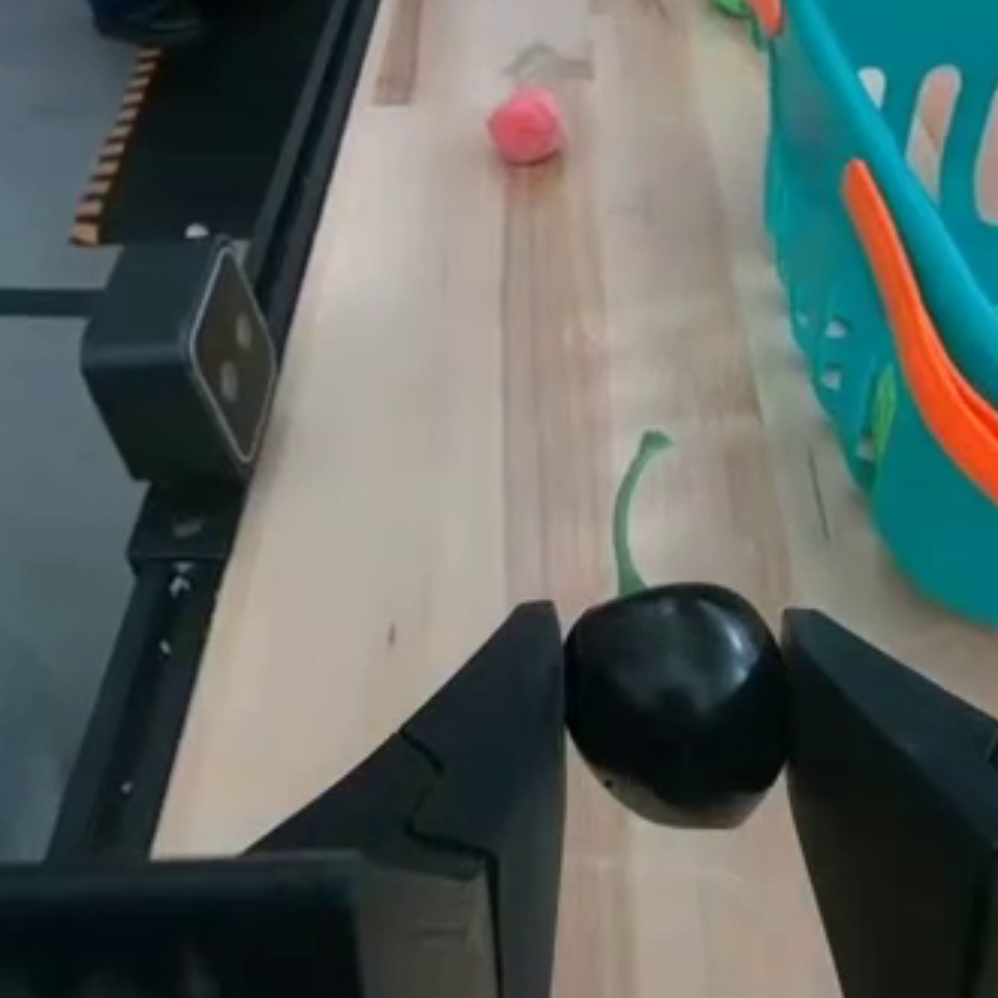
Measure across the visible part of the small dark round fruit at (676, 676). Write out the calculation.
Real span ~ 2.4 cm
Edge pixels: (676, 586), (676, 824)
Apparent span = 824 - 586 = 238 px
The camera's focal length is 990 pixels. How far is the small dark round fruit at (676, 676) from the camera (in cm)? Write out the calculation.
Distance = focal length * real span / apparent span = 990 * 2.4 / 238 = 10.0 cm
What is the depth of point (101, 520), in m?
1.259
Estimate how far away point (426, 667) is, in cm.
22.6
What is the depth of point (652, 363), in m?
0.297
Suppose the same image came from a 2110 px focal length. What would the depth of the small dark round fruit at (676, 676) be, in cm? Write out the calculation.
Distance = focal length * real span / apparent span = 2110 * 2.4 / 238 = 21.3 cm
